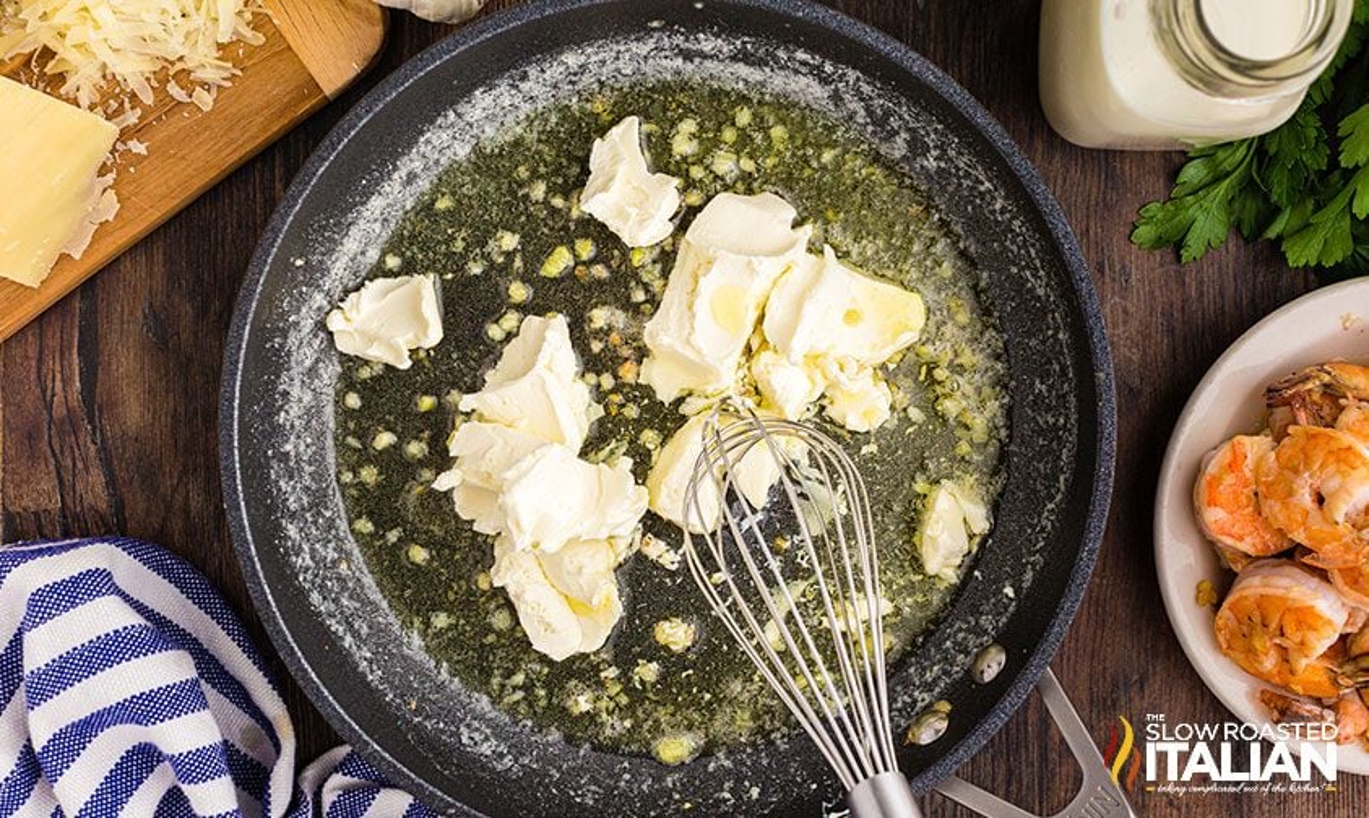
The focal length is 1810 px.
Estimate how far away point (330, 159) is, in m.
0.597
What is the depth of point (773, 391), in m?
0.608
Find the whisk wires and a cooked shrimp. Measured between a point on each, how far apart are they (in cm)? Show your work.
Whisk wires: at (814, 559), depth ~ 58.5 cm
Cooked shrimp: at (1283, 627), depth ~ 60.1 cm
Gap across the image ~ 15.9 cm
Depth gap = 60.1 - 58.5 = 1.6 cm
Straight-line distance = sqrt(gap across the image**2 + depth gap**2) = sqrt(15.9**2 + 1.6**2) = 16.0 cm
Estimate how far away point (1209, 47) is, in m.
0.548
